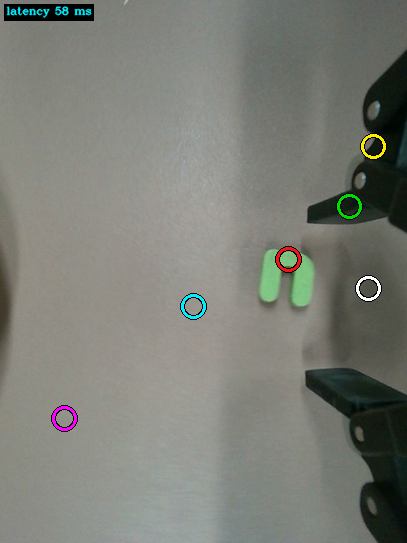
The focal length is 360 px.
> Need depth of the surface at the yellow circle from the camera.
Around 11.5 centimeters.
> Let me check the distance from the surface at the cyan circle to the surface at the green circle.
I get 8.0 centimeters.
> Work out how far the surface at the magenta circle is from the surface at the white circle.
That's roughly 15.1 centimeters.
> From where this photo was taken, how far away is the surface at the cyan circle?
About 16.8 centimeters.
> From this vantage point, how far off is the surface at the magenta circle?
16.4 centimeters or so.
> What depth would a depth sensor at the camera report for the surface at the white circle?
I'd say 16.5 centimeters.
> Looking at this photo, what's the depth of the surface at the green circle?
Maybe 12.2 centimeters.
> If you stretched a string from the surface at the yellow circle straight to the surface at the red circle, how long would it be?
Close to 6.0 centimeters.
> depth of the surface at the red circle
Its depth is about 16.2 centimeters.
